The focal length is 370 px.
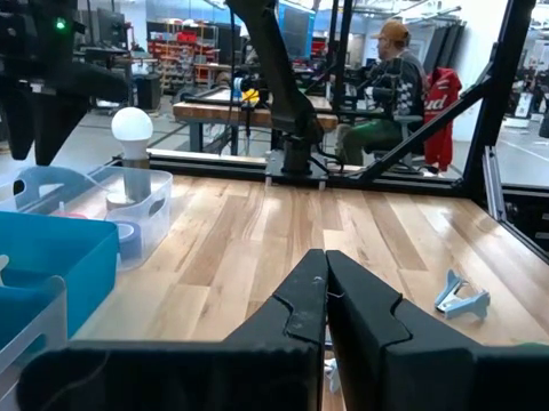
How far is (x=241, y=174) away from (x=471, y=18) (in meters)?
4.365

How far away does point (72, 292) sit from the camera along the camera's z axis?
32.4 centimetres

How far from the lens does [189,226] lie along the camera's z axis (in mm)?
555

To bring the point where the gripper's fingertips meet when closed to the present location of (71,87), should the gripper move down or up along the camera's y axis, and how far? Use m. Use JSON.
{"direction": "up", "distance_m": 0.126}

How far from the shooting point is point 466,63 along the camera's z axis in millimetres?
4076

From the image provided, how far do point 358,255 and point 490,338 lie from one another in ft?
0.618

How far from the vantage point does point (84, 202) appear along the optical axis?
612mm

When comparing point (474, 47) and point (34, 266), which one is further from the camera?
point (474, 47)

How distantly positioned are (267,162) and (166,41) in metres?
4.118

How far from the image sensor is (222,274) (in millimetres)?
441

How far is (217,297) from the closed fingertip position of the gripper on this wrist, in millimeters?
311

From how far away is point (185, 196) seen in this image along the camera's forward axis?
0.668 m

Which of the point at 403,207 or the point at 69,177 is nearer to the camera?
the point at 69,177

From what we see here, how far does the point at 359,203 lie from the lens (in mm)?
684

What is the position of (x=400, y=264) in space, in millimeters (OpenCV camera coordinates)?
(168, 78, 484)

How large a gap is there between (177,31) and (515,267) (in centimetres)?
455.4

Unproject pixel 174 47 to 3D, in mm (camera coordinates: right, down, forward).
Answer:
(-1152, -1832, 4333)

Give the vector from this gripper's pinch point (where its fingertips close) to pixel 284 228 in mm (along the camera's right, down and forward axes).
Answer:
(0, 16, 459)

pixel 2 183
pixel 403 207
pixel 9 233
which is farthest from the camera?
pixel 403 207

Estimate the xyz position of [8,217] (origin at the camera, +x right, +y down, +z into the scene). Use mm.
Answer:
(-285, 13, 407)

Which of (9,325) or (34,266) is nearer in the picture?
(9,325)

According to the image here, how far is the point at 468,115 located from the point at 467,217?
262 mm

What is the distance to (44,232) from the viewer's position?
408 millimetres

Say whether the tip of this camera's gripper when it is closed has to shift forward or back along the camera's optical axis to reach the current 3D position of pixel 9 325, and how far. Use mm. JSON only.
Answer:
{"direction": "forward", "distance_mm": 191}

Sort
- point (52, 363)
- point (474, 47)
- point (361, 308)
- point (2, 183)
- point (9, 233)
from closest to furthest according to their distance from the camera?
point (52, 363) → point (361, 308) → point (9, 233) → point (2, 183) → point (474, 47)

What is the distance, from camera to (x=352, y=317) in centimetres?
7.3

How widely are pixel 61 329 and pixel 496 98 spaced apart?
75.5 cm
